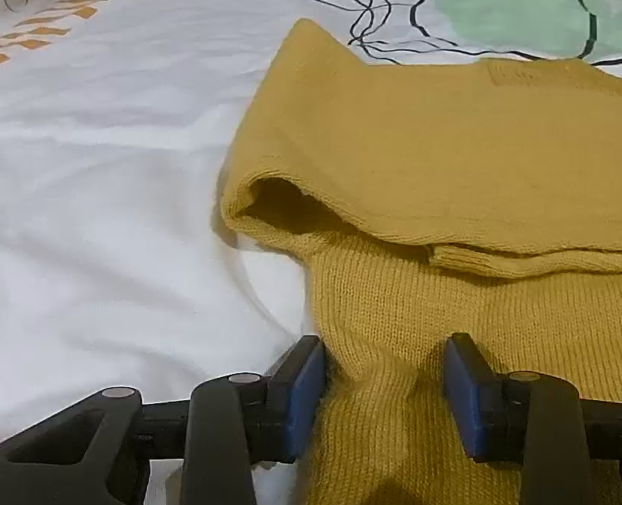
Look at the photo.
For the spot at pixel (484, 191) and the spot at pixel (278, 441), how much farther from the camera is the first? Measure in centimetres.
7.0 centimeters, approximately.
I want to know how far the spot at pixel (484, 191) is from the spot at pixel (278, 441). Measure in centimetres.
Somewhere around 10.5 centimeters.
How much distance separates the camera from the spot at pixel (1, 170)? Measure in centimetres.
The depth is 22.2 centimeters.
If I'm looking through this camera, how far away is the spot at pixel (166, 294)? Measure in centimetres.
Depth: 15.6 centimeters.
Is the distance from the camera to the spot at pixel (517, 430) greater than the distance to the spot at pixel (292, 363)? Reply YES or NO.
NO
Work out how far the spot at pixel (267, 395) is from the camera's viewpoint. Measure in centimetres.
About 10.2 centimeters.
